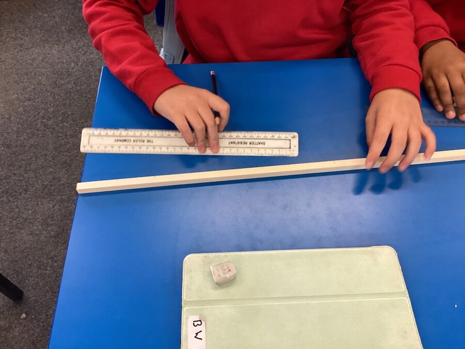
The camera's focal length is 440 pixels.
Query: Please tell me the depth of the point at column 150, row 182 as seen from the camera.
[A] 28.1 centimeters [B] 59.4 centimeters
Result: [B]
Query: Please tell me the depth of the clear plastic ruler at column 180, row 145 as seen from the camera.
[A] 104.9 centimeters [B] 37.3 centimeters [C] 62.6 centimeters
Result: [C]
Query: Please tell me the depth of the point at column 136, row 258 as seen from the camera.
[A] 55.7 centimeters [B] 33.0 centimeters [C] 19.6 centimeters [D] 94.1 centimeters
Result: [A]
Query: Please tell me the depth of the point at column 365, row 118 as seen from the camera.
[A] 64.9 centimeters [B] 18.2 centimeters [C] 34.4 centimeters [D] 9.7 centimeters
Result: [A]
